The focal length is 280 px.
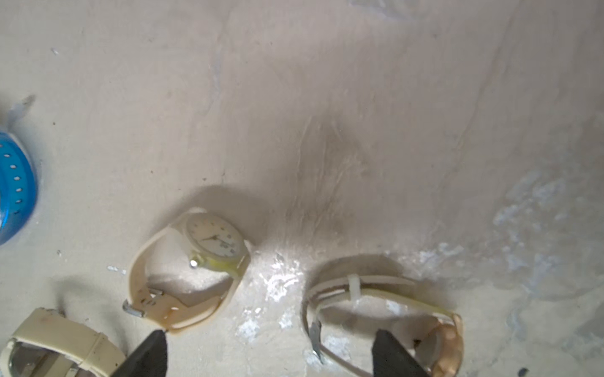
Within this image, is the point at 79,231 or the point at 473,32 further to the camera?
the point at 79,231

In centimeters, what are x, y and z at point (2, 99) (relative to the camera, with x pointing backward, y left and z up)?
(-14.4, 17.2, 4.8)

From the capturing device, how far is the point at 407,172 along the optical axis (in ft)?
0.463

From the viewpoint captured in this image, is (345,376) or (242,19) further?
(345,376)

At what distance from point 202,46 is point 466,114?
0.416 feet

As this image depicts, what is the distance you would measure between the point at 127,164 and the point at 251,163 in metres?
0.070

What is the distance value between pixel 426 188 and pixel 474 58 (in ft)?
0.182

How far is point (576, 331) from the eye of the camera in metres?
0.149

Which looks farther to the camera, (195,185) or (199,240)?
(195,185)

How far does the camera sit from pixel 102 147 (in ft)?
0.479

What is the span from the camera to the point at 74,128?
0.145 meters

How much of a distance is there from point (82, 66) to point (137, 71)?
32 mm

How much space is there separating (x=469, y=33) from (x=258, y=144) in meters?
0.102

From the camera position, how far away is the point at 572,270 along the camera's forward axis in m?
0.145

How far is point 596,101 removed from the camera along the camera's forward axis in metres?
0.134

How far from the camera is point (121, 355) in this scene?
0.158 m

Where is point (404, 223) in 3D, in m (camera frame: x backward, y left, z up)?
(-0.145, -0.048, -0.016)

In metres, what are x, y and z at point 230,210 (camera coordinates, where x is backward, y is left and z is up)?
(-0.148, 0.039, -0.011)

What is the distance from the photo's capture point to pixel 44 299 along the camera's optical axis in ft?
0.535

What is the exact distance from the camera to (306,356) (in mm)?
158

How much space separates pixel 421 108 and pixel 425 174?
0.029 metres
